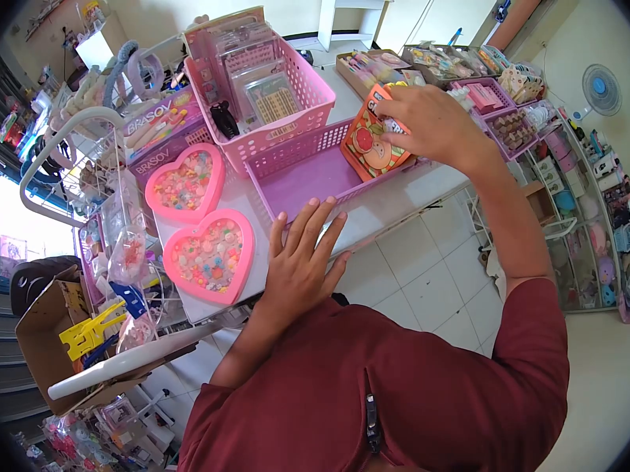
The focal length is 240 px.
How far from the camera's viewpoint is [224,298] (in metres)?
0.322

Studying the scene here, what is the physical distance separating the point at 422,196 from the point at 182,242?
0.419 meters

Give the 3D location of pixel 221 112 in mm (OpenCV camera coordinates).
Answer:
(-170, -221, 374)

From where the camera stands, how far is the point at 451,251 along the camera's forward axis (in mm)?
1533

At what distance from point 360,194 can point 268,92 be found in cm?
24.1

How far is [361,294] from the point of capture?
4.610 feet

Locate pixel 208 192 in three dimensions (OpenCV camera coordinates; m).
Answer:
(-0.167, -0.067, 0.351)

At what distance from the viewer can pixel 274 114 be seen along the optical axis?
37.6 centimetres

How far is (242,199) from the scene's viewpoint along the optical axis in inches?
15.43

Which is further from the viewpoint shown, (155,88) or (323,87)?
(155,88)

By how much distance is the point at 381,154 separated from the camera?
34.5 centimetres

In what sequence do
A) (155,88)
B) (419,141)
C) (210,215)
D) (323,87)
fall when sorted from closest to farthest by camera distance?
(419,141)
(323,87)
(210,215)
(155,88)

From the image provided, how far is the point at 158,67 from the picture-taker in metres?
0.405

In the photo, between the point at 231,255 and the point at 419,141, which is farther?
the point at 231,255

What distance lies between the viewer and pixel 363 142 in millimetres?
363

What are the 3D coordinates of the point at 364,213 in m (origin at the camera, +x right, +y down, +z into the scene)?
(0.082, -0.038, 0.400)

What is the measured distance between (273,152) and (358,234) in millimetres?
188

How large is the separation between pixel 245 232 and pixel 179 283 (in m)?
0.131

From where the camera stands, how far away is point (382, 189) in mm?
407

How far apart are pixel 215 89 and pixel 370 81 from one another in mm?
316

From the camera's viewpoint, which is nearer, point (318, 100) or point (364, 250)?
point (318, 100)

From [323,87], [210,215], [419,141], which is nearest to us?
[419,141]

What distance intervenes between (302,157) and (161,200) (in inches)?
10.05
